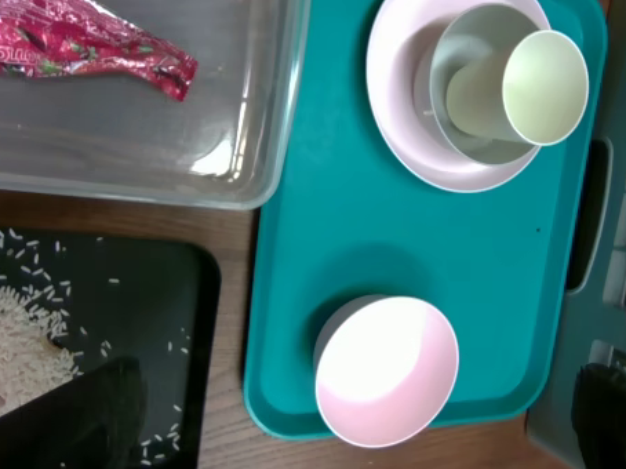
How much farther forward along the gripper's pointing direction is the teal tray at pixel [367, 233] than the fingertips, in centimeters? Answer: About 25.7 centimeters
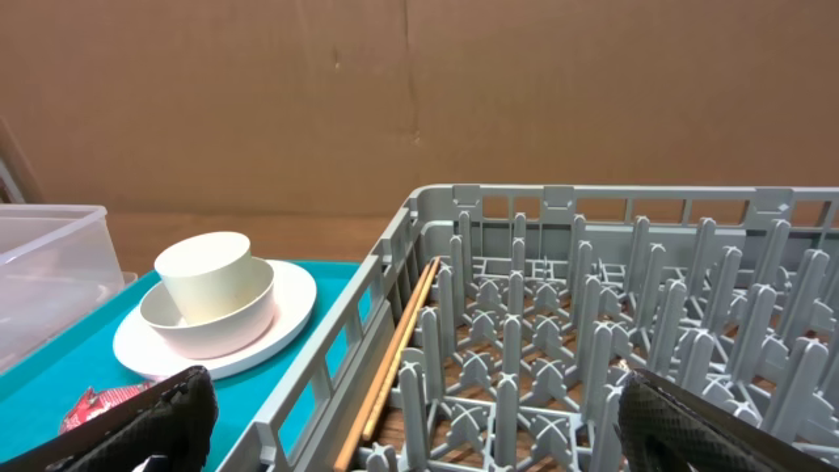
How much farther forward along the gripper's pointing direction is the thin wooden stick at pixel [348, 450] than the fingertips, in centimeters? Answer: About 10.8 centimeters
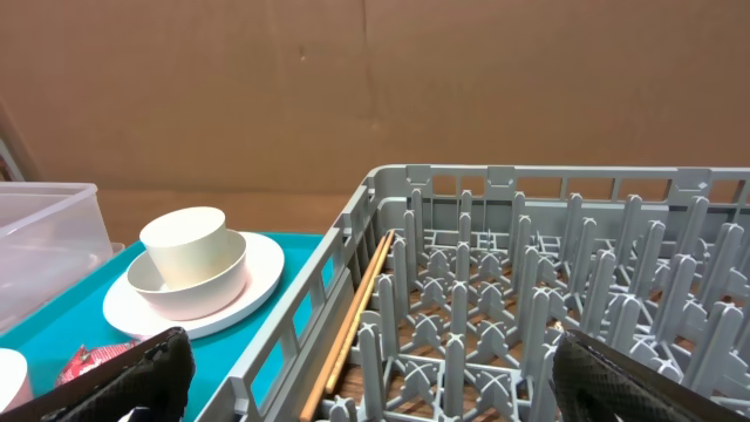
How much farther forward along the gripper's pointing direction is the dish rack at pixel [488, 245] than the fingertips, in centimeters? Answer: About 31.2 centimeters
